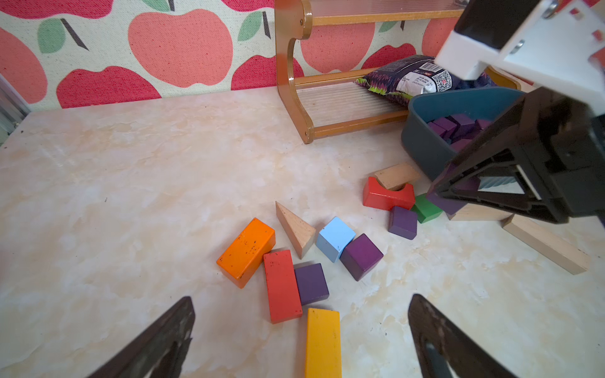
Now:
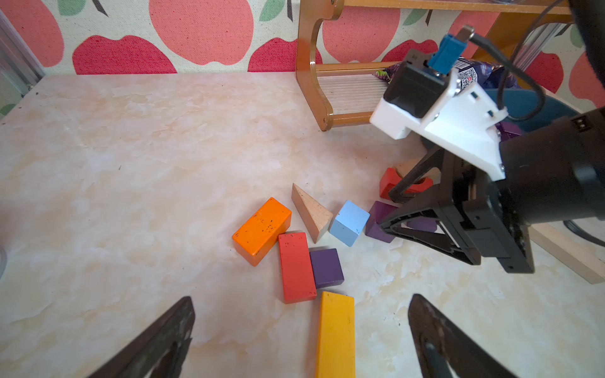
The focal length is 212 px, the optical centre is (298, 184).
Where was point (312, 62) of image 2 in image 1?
[290, 78]
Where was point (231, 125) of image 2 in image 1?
[215, 146]
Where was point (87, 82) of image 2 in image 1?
[72, 115]
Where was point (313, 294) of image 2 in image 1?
[298, 312]
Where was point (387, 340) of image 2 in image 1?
[374, 351]
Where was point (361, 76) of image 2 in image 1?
[342, 84]
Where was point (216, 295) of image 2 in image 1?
[204, 321]
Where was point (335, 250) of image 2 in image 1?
[319, 265]
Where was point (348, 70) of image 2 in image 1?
[328, 81]
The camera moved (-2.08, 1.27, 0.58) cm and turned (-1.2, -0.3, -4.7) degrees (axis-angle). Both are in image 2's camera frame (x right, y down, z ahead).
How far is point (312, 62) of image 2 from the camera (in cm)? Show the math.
Same point in image 1: (290, 78)
Lens distortion: small, but non-square pixels can throw off triangulation
Depth by eye ≈ 36.6 cm
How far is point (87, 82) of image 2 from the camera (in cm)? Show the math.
Same point in image 1: (72, 115)
Lens distortion: small, but non-square pixels can throw off triangulation
Depth by eye ≈ 38.1 cm
